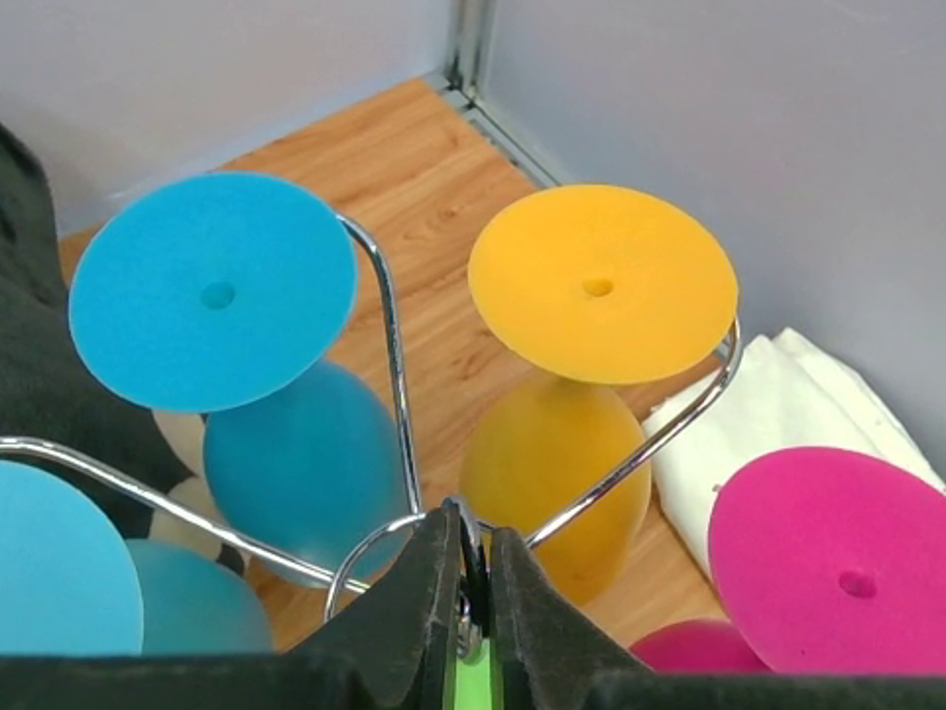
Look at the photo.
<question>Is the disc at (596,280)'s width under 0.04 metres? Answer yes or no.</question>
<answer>No</answer>
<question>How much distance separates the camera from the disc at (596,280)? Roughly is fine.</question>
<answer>22 centimetres</answer>
